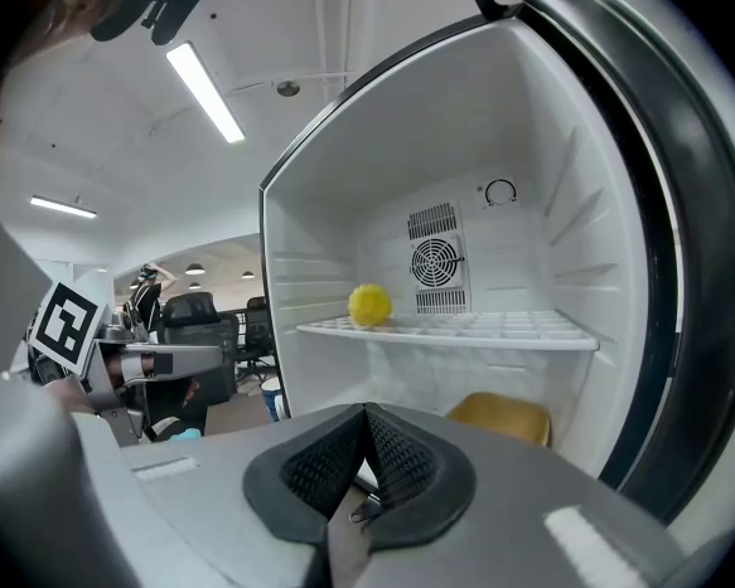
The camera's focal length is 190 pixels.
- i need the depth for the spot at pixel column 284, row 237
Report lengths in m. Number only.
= 0.304
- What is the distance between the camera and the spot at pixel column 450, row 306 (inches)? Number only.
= 12.2
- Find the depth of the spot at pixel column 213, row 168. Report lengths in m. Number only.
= 2.286
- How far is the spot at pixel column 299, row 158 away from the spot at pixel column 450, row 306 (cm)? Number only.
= 32.0
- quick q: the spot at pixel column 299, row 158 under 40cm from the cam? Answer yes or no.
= Yes
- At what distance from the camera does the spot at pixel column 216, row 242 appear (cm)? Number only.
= 263.9
